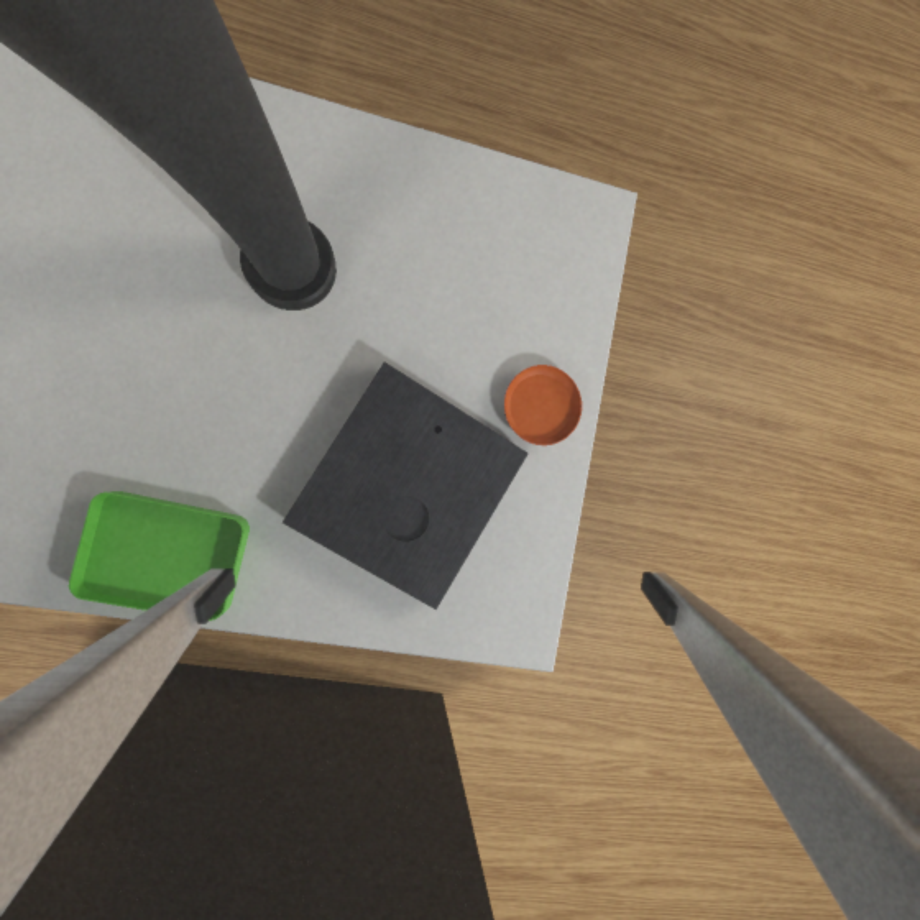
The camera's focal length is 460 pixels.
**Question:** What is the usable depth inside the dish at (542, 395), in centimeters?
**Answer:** Approximately 1 cm.

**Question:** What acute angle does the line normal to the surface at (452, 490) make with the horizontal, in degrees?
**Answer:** Approximately 90 deg.

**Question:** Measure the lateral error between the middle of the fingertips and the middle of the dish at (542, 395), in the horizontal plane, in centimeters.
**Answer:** Approximately 18 cm.

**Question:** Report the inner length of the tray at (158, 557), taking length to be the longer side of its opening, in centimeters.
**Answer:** Approximately 13 cm.

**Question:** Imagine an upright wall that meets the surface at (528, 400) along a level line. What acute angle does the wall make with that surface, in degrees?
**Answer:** Approximately 90 deg.

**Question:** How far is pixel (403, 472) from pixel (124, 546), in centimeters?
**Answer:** Approximately 28 cm.

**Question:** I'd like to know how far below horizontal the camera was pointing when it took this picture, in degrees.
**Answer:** Approximately 81 deg.

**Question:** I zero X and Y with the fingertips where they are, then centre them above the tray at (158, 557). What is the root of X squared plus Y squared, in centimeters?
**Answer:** Approximately 24 cm.

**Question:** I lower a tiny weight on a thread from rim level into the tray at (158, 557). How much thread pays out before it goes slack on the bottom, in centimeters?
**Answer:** Approximately 2 cm.

